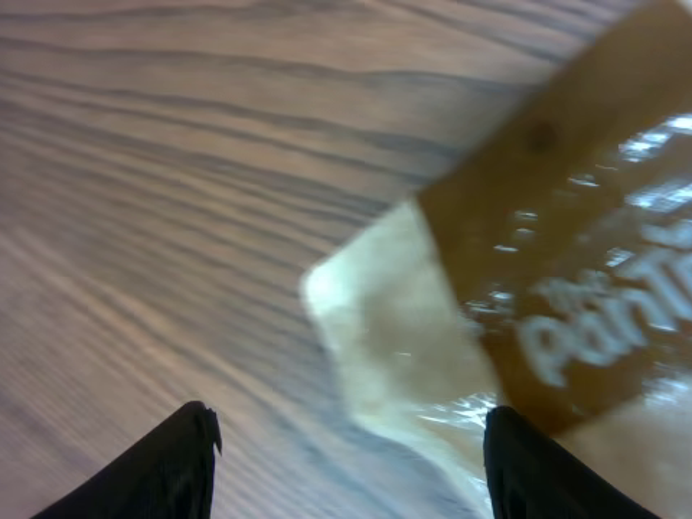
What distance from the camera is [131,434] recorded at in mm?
182

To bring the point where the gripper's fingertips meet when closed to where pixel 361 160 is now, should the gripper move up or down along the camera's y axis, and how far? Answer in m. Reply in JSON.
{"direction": "up", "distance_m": 0.063}

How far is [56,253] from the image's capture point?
0.608 feet

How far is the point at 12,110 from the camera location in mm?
186

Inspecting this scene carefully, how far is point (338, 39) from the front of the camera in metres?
0.135

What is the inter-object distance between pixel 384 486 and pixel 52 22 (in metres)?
0.200

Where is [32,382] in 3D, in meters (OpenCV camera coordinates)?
(-0.132, 0.052, 0.199)

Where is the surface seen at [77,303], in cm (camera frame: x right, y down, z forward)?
(-10.4, 1.7, 18.4)

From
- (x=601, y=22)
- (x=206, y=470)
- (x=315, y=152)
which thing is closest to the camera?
(x=206, y=470)

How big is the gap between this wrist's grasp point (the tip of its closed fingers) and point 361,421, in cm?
5.2

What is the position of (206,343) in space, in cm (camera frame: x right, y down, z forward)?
(-4.8, 2.9, 16.4)

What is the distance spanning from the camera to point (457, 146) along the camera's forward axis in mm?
126

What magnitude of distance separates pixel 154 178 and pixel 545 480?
149 millimetres

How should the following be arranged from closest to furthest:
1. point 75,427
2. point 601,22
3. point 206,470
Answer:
point 206,470
point 601,22
point 75,427

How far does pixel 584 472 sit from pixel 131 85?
172 mm

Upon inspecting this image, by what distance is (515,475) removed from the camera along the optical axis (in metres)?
0.076

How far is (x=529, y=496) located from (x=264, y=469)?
0.112 meters

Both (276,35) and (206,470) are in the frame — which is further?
(276,35)

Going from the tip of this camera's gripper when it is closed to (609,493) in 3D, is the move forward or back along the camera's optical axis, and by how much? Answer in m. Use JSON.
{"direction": "back", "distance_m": 0.036}

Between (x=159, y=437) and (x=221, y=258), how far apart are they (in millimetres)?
87

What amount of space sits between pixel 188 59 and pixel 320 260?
80 millimetres

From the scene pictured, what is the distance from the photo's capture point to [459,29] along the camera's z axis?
12.2 centimetres

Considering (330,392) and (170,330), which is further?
(170,330)

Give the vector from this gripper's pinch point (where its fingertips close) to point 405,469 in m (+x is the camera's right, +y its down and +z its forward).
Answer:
(0.015, 0.030, 0.047)

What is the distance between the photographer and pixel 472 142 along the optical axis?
12.4 centimetres

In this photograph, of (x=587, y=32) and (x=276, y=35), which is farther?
(x=276, y=35)

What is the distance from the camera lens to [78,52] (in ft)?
0.559
